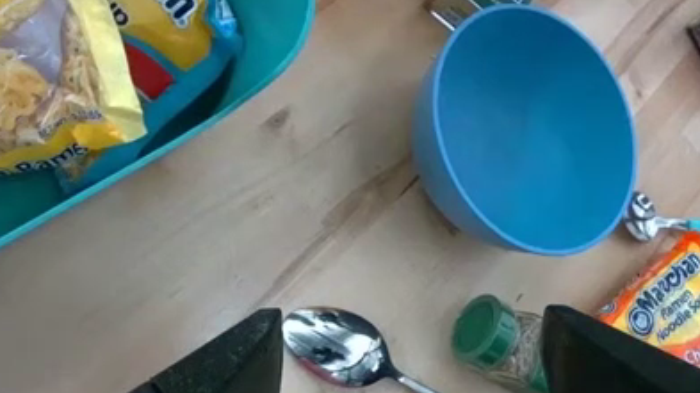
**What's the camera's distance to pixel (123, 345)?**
Pixel (123, 345) lies at roughly 28.5 centimeters from the camera.

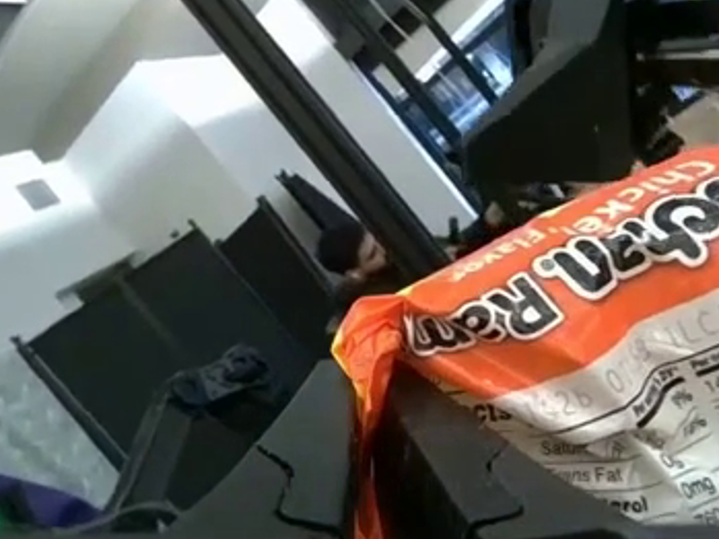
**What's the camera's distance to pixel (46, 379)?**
Pixel (46, 379) lies at roughly 269.1 centimeters from the camera.

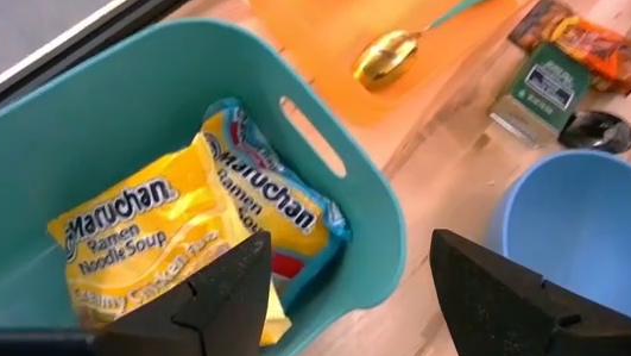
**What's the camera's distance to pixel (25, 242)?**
Pixel (25, 242) lies at roughly 25.9 centimeters from the camera.

